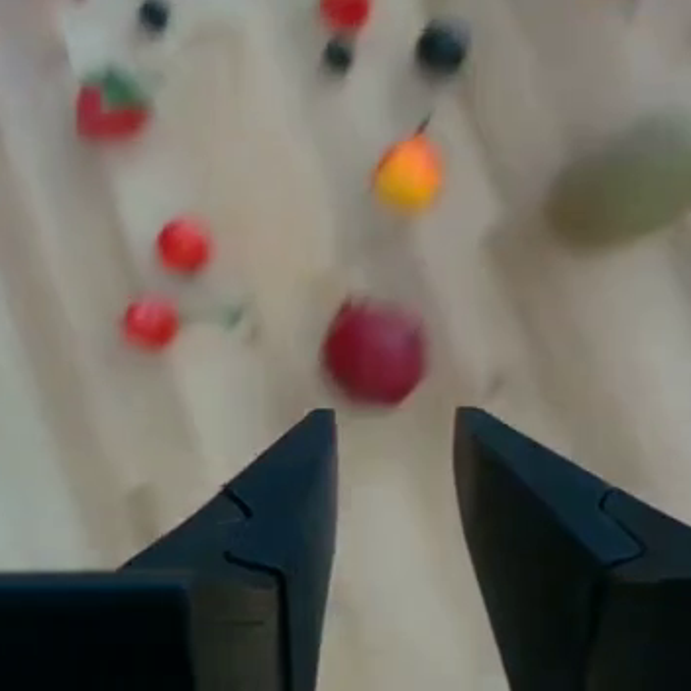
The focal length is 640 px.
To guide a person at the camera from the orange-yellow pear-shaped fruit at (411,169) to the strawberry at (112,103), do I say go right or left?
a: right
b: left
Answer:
b
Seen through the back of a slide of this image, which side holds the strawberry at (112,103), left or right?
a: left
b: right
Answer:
b
